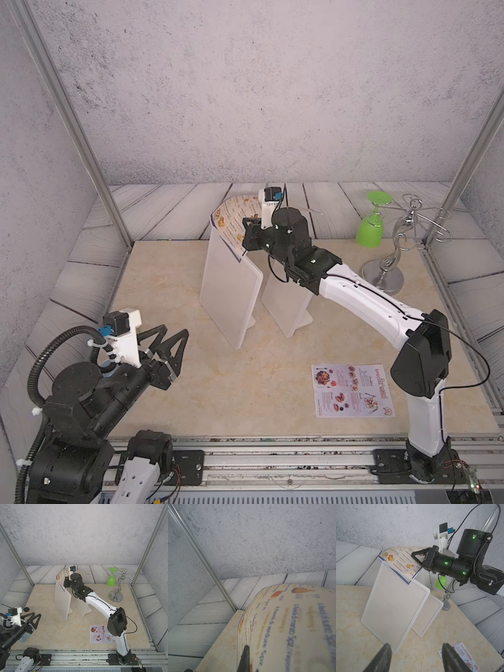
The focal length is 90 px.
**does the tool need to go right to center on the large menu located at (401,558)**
No.

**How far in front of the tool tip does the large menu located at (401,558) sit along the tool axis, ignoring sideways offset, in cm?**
29.5 centimetres.

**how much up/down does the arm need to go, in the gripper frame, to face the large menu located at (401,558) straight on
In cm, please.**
Up by 3.7 centimetres.

